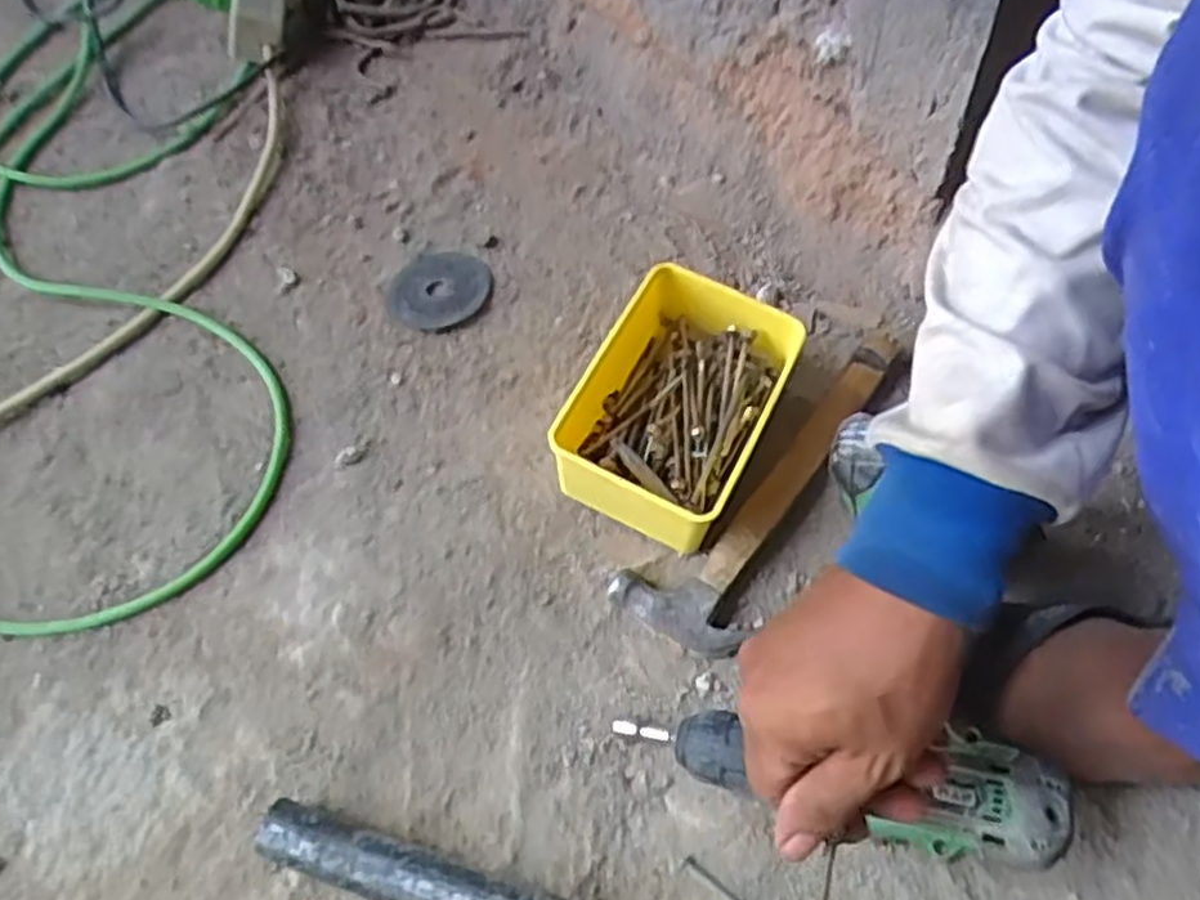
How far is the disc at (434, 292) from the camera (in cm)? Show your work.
Edges: (387, 292), (493, 292)
True span across the line of sight ≈ 7.9 cm
Span in the image = 493 - 387 = 106 px
Focal length ≈ 890 px
Depth = focal length * true span / span in the image = 890 * 7.9 / 106 = 66.3 cm
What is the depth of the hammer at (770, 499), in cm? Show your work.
Edges: (615, 606), (894, 343)
True span across the line of sight ≈ 24.8 cm
Span in the image = sqrt((894 - 615)^2 + (606 - 343)^2) = 383 px
Depth = focal length * true span / span in the image = 890 * 24.8 / 383 = 57.6 cm
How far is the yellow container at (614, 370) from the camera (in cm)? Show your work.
Edges: (731, 287), (612, 520)
True span across the line of sight ≈ 16.8 cm
Span in the image = sqrt((731 - 612)^2 + (520 - 287)^2) = 262 px
Depth = focal length * true span / span in the image = 890 * 16.8 / 262 = 57.1 cm
